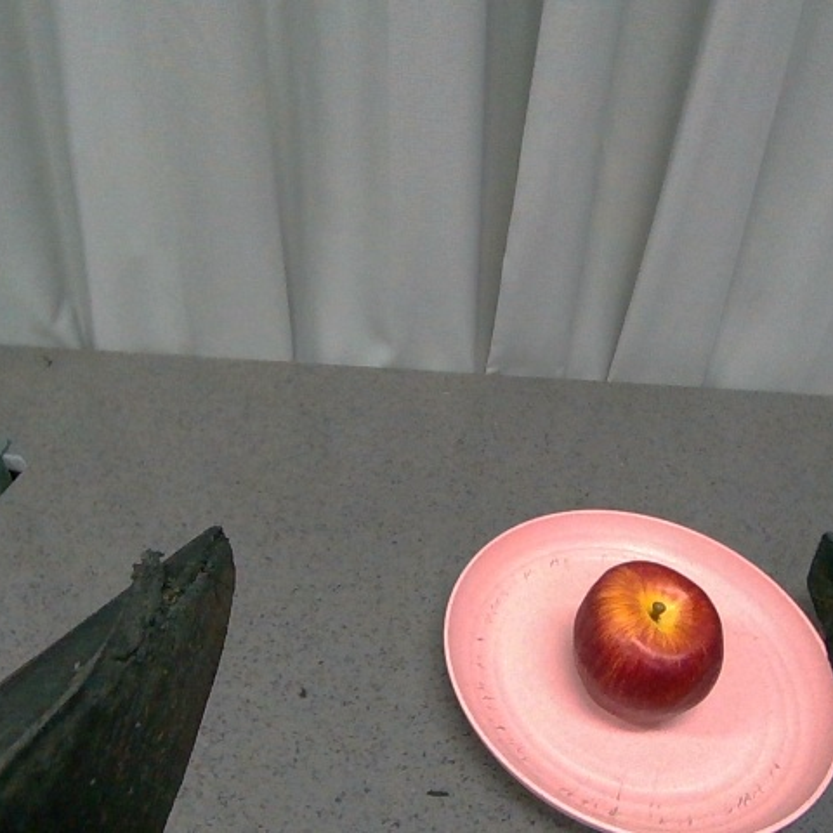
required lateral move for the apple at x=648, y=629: Right.
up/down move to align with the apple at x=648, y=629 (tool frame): 197 mm down.
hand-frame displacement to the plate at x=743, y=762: 145 mm right / 271 mm down / 148 mm forward.
